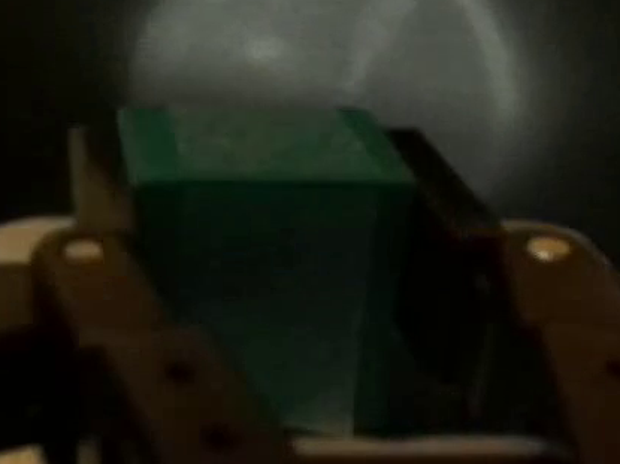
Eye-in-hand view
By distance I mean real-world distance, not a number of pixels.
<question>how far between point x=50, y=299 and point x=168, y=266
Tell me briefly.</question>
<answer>roughly 3.3 cm</answer>
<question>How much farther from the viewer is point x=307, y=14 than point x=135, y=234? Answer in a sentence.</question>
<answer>I'd say 16.1 cm.</answer>
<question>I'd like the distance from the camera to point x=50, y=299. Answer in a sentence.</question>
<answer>Its depth is about 11.5 cm.</answer>
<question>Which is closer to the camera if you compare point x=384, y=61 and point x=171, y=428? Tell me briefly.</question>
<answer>Point x=171, y=428, by the look of it.</answer>
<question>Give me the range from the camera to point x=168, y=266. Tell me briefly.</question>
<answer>Around 14.7 cm.</answer>
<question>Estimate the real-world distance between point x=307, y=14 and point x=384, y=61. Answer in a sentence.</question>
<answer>They're about 2.4 cm apart.</answer>
